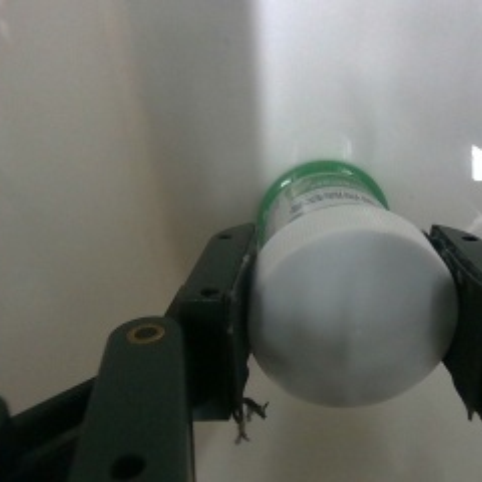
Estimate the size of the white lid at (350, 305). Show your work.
Actual size ~ 3.9 cm
Endpoints: (252, 305), (456, 305)
Size in pixels = 456 - 252 = 204 px
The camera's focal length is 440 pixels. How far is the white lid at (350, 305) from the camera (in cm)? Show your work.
Distance from the camera = focal length * actual size / size in pixels = 440 * 3.9 / 204 = 8.4 cm
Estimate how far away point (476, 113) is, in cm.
12.2
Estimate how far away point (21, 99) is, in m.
0.120
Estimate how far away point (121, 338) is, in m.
0.069
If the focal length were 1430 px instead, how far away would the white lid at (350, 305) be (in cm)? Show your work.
Distance from the camera = focal length * actual size / size in pixels = 1430 * 3.9 / 204 = 27.3 cm
